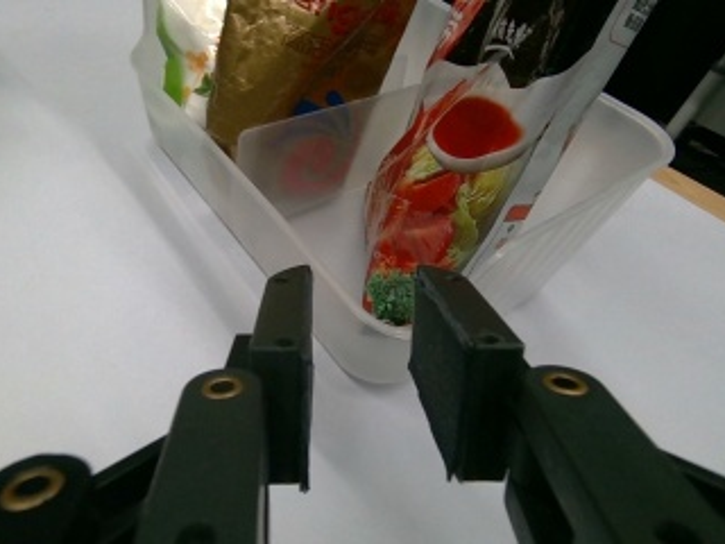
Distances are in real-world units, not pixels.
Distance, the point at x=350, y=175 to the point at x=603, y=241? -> 15.9 cm
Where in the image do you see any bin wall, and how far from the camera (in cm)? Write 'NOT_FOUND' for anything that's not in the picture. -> x=295, y=243, 18.3 cm
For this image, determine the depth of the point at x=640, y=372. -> 24.5 cm
